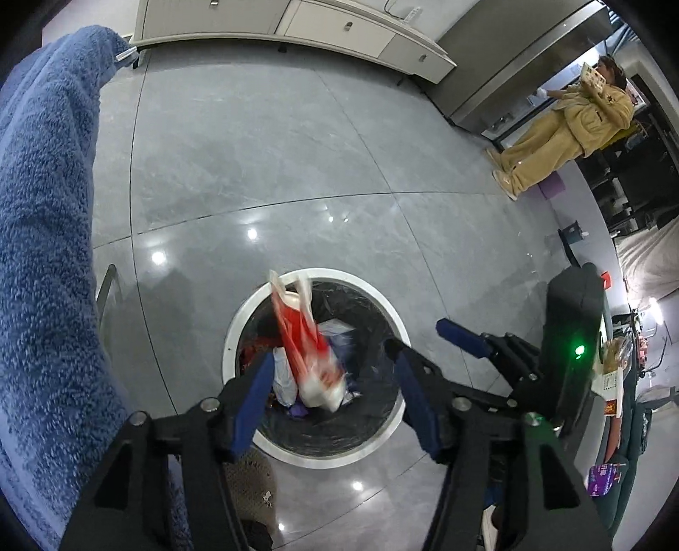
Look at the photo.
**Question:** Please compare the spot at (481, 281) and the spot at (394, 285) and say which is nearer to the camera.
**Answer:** The spot at (394, 285)

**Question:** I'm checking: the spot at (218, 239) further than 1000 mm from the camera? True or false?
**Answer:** False

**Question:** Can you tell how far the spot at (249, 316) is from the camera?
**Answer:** 295 mm

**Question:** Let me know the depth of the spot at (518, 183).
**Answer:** 1406 mm

